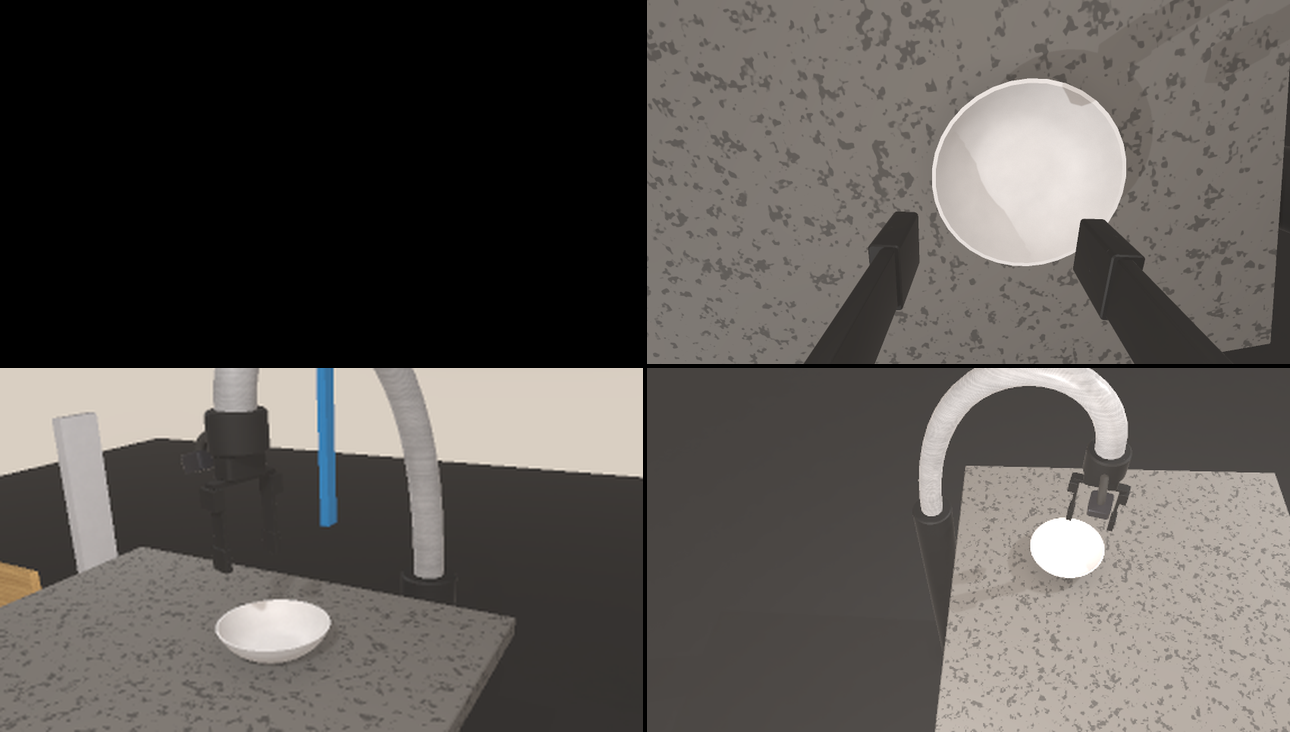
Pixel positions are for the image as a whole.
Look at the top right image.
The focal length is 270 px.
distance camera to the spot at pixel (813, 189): 25 centimeters
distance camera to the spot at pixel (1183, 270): 27 centimeters
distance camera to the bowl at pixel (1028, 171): 24 centimeters
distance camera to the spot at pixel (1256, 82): 23 centimeters
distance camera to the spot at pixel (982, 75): 23 centimeters
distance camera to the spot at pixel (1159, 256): 27 centimeters
